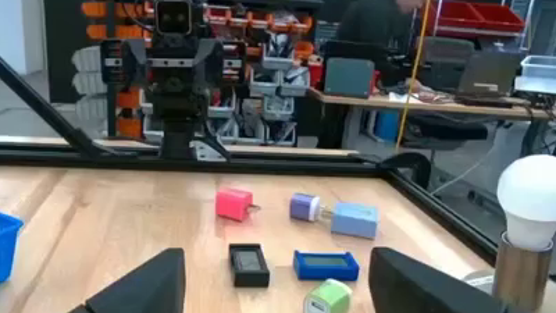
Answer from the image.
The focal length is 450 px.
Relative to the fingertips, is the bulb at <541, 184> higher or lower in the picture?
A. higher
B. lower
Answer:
A. higher
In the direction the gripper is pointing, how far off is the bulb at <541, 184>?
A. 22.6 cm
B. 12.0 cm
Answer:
A. 22.6 cm
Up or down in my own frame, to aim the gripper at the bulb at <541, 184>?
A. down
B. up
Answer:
A. down
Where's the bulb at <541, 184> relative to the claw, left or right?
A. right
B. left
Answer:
A. right
